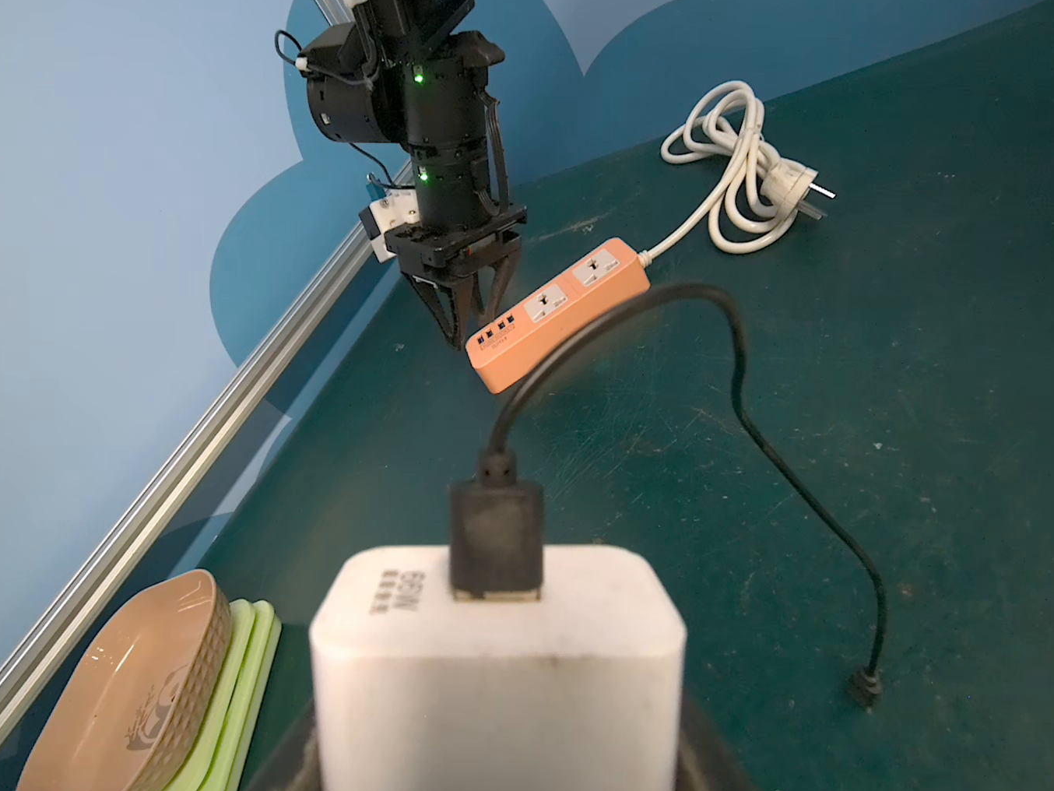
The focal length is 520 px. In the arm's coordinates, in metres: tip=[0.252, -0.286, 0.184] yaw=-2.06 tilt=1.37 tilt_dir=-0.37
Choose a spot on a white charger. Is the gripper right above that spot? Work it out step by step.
White charger: at (496, 682)
Going straight down, the gripper lands at: (495, 671)
Gap right in the picture ≈ 0.017 m
Gap up in the picture ≈ -0.015 m
Picture right, in the arm's axes = (cos(yaw), sin(yaw)) = (cos(-2.06), sin(-2.06)) = (-0.470, -0.883)
Picture up, in the arm's axes = (-sin(yaw), cos(yaw)) = (0.883, -0.470)
Move = gap right × picture right + gap up × picture up = 0.017 × (-0.470, -0.883) + (-0.015) × (0.883, -0.470) = (-0.021, -0.008) m
Target = tip + move = (0.252, -0.286) + (-0.021, -0.008) = (0.231, -0.294) m
Distance to move = √((-0.021)² + (-0.008)²) = 0.022 m
Lined up (within 0.02 m)? 0.022 ≥ 0.02, so no
